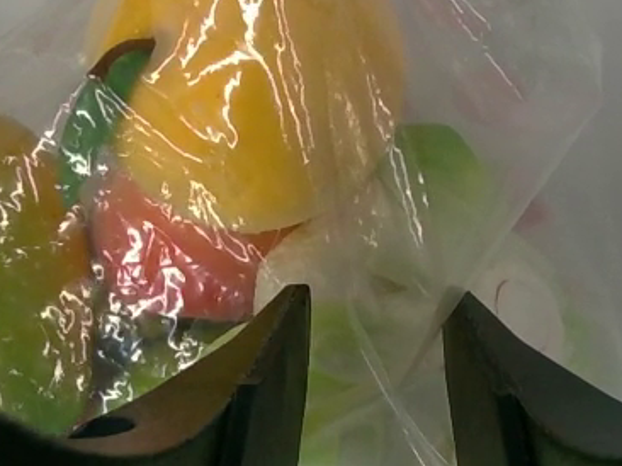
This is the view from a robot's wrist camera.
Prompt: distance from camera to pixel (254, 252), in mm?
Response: 166 mm

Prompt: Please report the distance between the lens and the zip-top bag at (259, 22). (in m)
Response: 0.151 m

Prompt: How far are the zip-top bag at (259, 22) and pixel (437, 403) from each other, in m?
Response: 0.101 m

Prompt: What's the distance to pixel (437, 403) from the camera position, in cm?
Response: 16.4 cm

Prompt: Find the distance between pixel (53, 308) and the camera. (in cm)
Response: 19.5 cm

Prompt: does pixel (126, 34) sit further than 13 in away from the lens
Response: no

